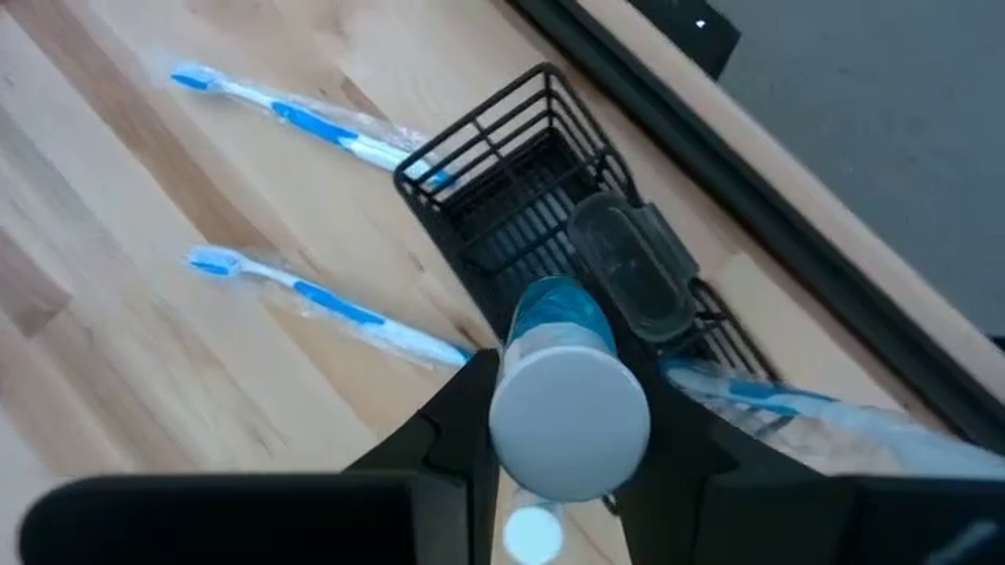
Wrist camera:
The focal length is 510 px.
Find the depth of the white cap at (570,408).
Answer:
Its depth is about 7.1 cm.
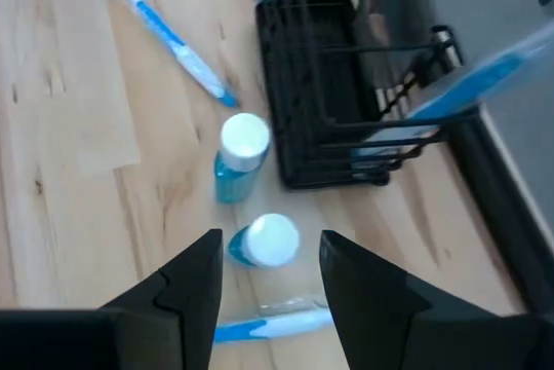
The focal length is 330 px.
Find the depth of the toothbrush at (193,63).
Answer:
Its depth is about 25.3 cm.
